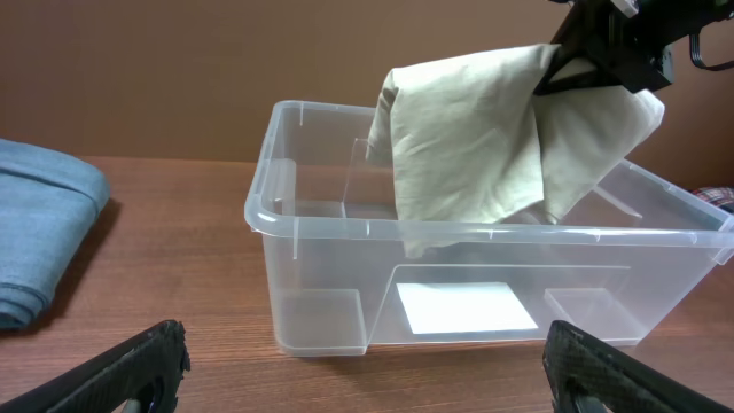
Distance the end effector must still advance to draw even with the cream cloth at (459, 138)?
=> 26.7 centimetres forward.
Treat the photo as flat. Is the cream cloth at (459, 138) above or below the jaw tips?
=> Above.
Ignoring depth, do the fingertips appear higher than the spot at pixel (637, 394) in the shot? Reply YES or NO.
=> YES.
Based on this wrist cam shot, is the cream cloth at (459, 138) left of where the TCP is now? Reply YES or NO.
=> NO
